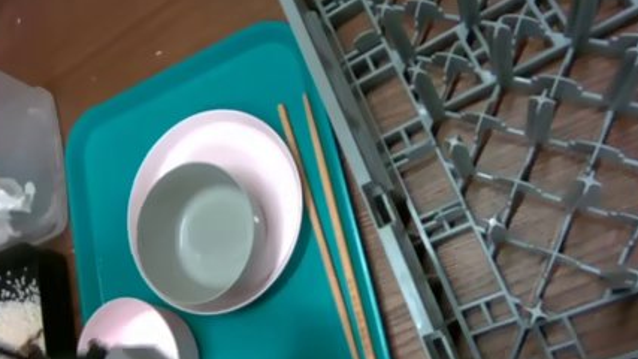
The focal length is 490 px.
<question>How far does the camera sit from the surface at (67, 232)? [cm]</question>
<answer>52.0 cm or so.</answer>
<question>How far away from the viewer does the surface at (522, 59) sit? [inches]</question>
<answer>Close to 14.9 in.</answer>
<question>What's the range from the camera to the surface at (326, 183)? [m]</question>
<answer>That's 0.411 m.</answer>
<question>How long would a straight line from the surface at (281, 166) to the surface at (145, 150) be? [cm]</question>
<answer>roughly 17.1 cm</answer>
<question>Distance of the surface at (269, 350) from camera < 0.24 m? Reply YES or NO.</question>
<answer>NO</answer>
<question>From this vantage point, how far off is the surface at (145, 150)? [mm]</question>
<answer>That's 500 mm.</answer>
